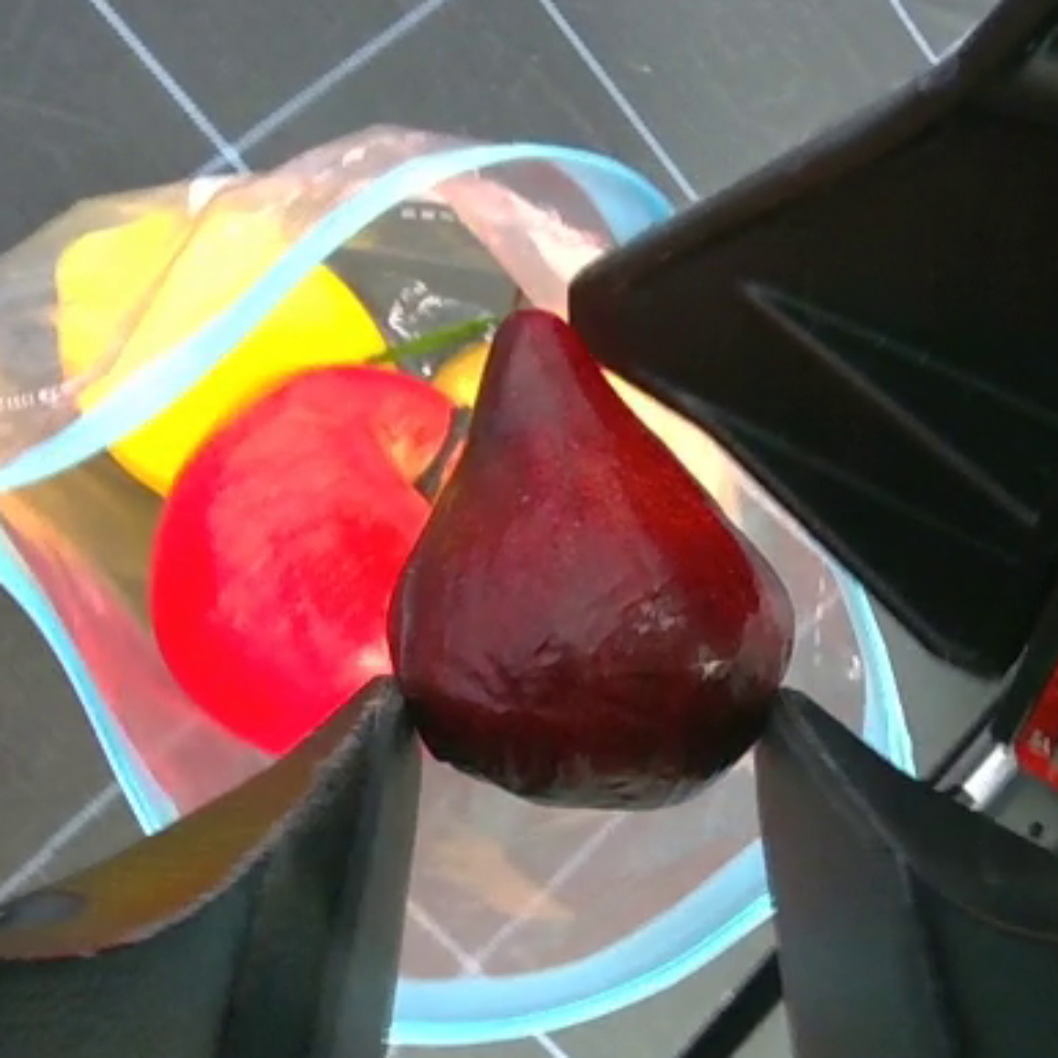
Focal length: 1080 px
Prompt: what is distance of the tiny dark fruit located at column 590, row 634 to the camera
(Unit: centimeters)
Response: 12

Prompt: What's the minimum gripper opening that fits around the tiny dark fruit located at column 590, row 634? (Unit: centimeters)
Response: 5

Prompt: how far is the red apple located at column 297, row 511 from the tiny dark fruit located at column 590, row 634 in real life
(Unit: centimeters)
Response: 9

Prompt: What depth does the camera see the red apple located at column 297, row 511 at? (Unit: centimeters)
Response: 19

